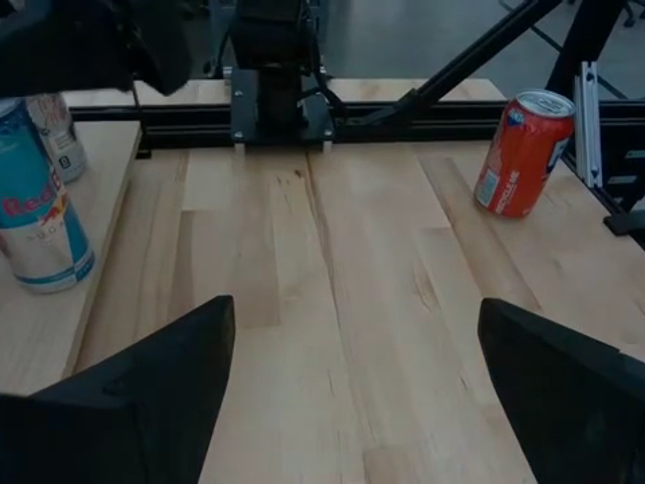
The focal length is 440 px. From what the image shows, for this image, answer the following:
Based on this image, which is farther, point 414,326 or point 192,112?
point 192,112

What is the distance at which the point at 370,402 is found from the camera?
313 mm

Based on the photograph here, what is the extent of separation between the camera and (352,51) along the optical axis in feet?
9.368

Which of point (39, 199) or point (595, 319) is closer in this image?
point (39, 199)

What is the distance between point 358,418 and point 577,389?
25.3 cm

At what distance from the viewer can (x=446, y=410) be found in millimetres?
311

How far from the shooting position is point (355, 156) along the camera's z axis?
0.540 m

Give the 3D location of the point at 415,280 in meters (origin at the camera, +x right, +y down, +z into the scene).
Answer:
(0.086, 0.035, 0.400)

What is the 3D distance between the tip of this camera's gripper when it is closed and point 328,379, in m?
0.231

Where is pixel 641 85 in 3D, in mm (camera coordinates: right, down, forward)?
(2008, -985, 2685)

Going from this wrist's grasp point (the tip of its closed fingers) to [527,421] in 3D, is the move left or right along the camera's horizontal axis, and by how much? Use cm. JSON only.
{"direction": "right", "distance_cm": 3.0}

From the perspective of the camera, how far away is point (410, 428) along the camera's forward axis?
0.987 ft

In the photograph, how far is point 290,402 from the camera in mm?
310

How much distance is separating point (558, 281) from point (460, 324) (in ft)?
0.391

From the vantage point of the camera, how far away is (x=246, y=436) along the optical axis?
0.956 feet

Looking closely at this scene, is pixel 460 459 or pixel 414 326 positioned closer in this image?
pixel 460 459

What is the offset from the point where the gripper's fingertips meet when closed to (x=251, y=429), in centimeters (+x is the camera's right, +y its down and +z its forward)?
(-6.0, 10.8, 18.6)

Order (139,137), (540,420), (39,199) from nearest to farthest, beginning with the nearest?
(540,420) < (39,199) < (139,137)

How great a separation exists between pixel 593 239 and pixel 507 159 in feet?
0.439

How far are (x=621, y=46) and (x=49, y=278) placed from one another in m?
4.024

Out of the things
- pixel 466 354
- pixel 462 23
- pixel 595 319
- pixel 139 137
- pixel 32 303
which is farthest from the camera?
pixel 462 23

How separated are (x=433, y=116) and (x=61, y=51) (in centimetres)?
47.7

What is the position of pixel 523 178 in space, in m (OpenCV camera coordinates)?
(0.199, -0.063, 0.427)

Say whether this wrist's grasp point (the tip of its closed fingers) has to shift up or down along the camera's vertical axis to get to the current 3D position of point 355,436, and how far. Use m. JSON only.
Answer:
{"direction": "down", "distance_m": 0.113}

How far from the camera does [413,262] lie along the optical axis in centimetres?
41.5

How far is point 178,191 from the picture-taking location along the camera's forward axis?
1.556ft

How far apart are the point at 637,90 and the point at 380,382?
314.4 centimetres
